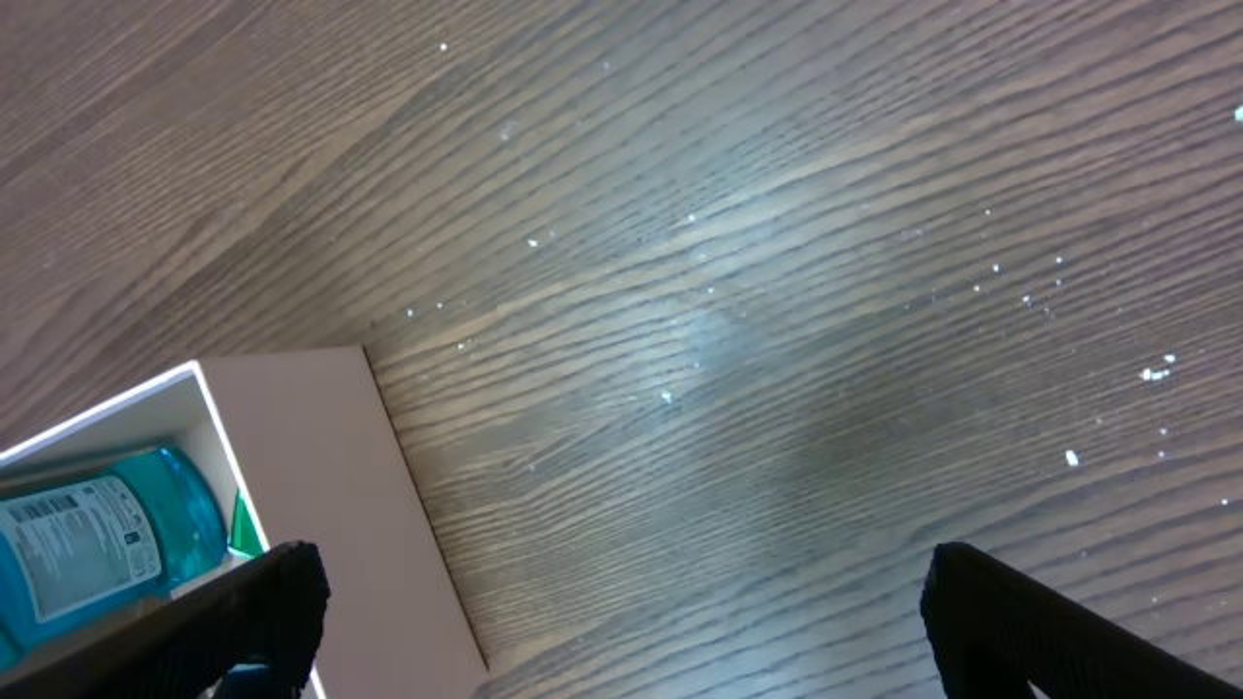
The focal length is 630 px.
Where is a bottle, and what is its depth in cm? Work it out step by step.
Location: (109, 536)
Opposite edges: (63, 487), (118, 606)
Size in the image = sqrt((118 - 63)**2 + (606 - 487)**2) = 131 px
Actual size ~ 6.4 cm
Distance from the camera = focal length * actual size / size in the image = 630 * 6.4 / 131 = 30.8 cm
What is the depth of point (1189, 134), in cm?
24.4
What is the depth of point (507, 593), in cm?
32.5
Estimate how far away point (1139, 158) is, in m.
0.25
